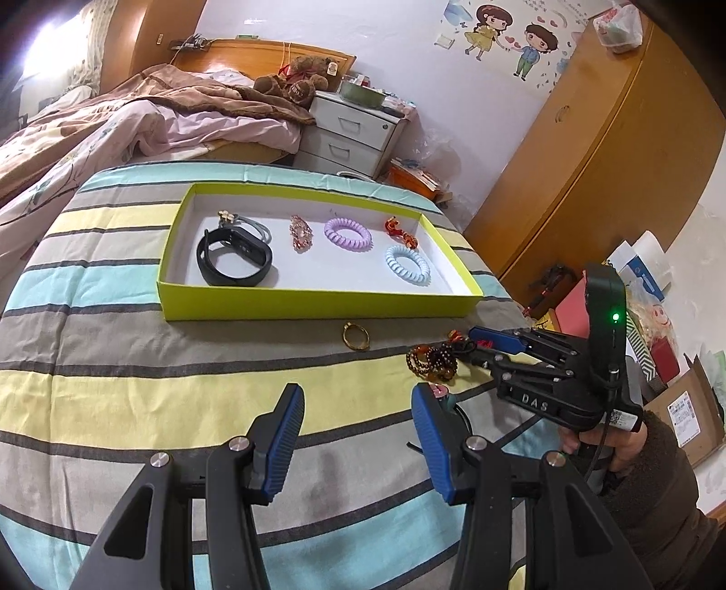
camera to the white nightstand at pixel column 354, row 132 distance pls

I'd say 101.5 centimeters.

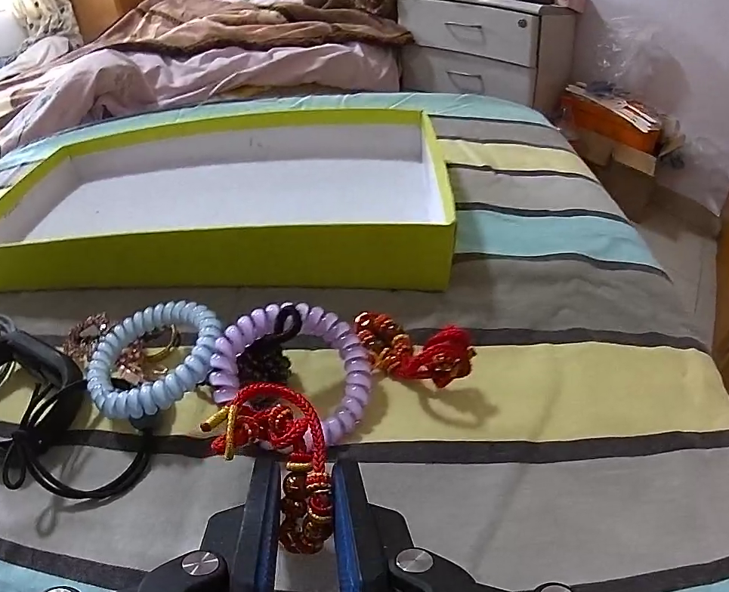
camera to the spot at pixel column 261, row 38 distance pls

I'd say 101.6 centimeters.

